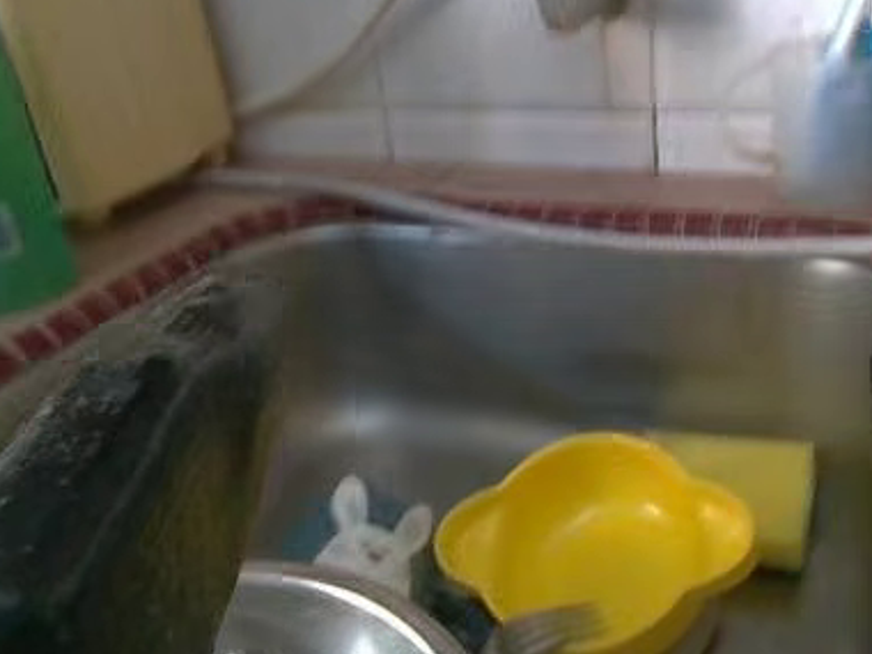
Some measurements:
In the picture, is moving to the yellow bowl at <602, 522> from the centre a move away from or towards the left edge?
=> away from
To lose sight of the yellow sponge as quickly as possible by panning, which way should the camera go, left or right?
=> left
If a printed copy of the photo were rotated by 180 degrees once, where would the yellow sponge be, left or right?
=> left
